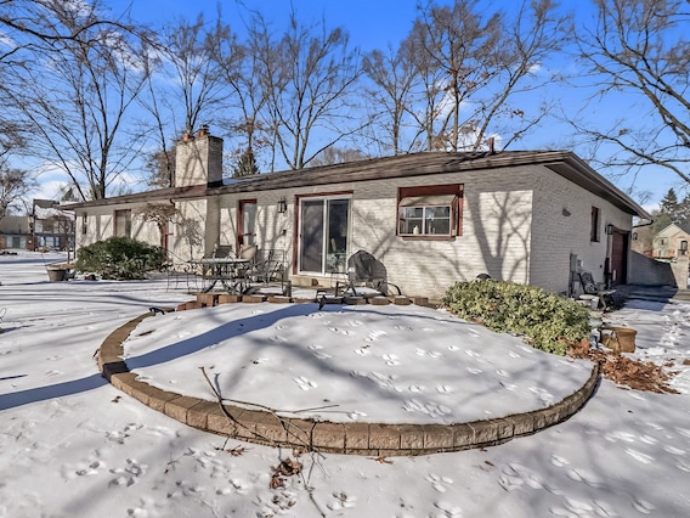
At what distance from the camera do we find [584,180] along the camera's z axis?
27.9ft

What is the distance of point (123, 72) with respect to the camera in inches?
206

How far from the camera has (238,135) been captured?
24366 millimetres

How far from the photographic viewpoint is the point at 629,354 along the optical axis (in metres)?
4.92

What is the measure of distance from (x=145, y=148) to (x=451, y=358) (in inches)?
1023

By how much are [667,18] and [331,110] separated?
15020mm

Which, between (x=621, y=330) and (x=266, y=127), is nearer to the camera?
(x=621, y=330)

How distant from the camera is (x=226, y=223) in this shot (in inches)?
440

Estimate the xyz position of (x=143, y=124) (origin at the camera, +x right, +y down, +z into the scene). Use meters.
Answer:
(-12.13, -8.09, 23.89)

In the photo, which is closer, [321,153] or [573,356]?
[573,356]

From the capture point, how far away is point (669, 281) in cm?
1520

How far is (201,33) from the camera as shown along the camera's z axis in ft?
70.5

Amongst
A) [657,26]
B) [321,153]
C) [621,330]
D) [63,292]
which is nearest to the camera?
[621,330]

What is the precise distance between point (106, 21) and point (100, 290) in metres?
4.87

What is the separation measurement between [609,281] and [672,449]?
11645 millimetres

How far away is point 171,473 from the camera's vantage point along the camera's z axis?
1907 millimetres

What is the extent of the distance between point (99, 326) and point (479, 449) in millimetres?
4117

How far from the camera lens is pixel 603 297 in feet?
27.8

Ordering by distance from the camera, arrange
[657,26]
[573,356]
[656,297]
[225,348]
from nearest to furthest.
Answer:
[225,348] → [573,356] → [656,297] → [657,26]

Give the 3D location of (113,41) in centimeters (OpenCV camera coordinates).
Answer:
(-275, -257, 468)

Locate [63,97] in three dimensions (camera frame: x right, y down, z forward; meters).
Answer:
(-4.36, -2.50, 6.09)

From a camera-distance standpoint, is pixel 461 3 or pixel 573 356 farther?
pixel 461 3

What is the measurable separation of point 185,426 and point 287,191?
306 inches
